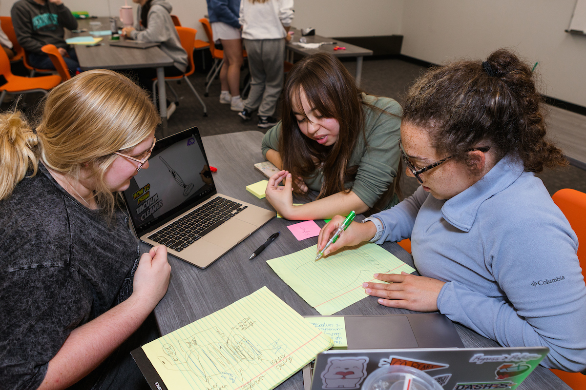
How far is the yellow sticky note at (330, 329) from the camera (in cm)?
80.1
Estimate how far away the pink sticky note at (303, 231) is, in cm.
115.5
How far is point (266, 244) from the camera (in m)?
1.055
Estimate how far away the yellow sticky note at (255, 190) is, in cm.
135.4
